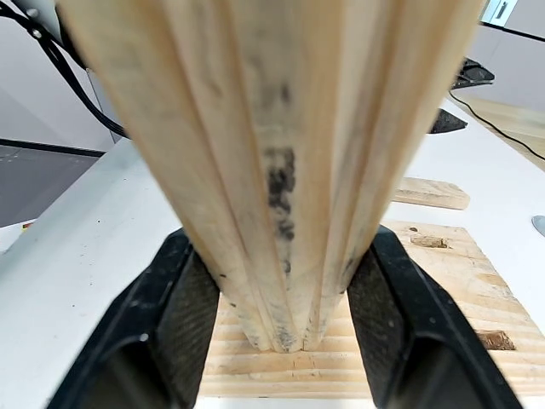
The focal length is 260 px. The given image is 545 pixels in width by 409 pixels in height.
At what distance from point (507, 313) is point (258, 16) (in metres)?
0.220

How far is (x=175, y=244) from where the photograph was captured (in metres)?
0.066

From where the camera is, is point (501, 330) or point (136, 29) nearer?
point (136, 29)

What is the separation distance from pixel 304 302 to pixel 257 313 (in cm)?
1.8

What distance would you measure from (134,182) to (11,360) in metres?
0.180

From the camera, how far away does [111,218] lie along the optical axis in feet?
0.782

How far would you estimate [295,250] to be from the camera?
0.062 m

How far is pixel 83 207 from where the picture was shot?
0.247 meters

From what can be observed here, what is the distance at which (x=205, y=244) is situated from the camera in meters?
0.062

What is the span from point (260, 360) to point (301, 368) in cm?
1.8

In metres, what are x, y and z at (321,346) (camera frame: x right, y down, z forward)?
(0.020, 0.062, 0.120)

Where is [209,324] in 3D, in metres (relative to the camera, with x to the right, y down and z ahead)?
(-0.019, 0.031, 0.071)

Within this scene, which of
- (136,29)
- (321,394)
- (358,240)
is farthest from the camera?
(321,394)

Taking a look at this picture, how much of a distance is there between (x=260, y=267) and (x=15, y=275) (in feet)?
0.749

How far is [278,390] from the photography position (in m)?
0.113

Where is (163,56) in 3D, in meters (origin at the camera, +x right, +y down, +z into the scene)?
(-0.017, -0.023, 0.038)

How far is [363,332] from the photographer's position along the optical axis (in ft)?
0.224

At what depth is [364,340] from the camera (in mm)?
68

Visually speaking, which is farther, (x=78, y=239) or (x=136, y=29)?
(x=78, y=239)

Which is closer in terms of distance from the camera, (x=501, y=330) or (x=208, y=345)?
(x=208, y=345)

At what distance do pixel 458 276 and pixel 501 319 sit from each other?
1.41 inches

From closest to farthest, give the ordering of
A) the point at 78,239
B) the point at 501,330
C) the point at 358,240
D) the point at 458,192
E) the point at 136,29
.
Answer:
the point at 136,29 → the point at 358,240 → the point at 501,330 → the point at 78,239 → the point at 458,192

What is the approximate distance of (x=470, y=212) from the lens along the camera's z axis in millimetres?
293
